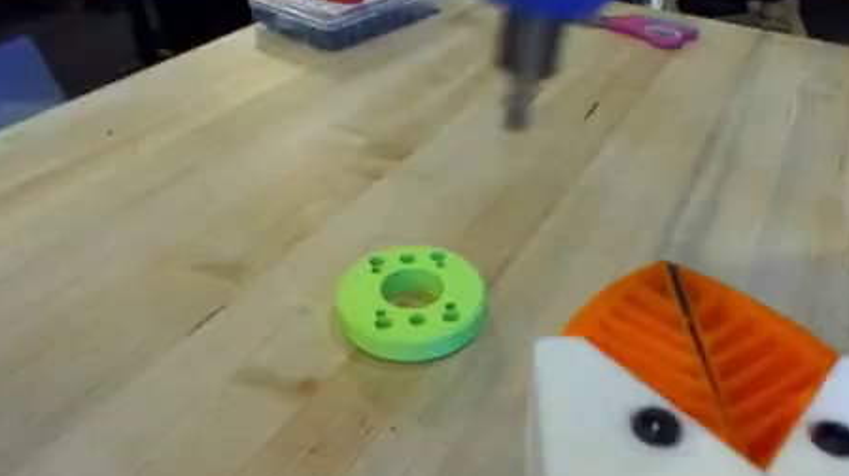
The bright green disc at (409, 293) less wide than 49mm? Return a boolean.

False

